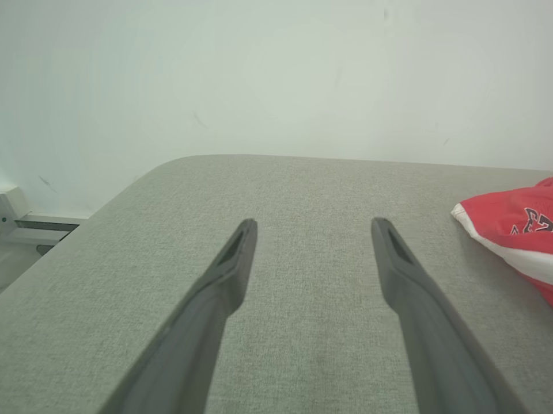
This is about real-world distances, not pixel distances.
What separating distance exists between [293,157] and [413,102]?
1.057ft

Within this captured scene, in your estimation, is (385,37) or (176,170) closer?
(176,170)

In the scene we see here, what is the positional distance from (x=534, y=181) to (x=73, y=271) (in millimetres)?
631

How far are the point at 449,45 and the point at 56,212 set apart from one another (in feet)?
3.662

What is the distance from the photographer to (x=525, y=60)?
524 millimetres

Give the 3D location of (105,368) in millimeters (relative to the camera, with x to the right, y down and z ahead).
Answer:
(-121, 115, 204)

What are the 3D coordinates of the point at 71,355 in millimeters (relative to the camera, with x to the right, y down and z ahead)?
(-151, 110, 214)

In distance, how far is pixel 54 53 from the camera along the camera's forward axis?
67.5 cm

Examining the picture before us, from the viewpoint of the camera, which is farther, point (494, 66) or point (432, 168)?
point (494, 66)

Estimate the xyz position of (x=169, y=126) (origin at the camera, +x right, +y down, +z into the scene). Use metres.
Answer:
(-0.253, -0.193, 0.713)

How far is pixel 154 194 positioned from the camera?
41.8 centimetres

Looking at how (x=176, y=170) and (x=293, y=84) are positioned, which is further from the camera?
(x=293, y=84)

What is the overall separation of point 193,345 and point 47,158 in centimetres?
96.2

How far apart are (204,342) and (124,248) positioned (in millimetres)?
285

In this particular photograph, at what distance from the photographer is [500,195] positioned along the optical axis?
11.27 inches

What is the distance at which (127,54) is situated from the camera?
0.651 meters

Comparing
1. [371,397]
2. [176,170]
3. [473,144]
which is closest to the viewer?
[371,397]

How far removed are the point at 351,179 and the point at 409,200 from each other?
0.094 m

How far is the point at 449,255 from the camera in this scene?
260 millimetres

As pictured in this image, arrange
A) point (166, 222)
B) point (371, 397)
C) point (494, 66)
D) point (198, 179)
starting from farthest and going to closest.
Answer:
point (494, 66) > point (198, 179) > point (166, 222) > point (371, 397)

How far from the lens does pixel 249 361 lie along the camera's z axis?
19.8cm

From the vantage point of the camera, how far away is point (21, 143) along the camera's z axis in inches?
31.41

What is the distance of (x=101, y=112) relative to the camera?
72.2 cm
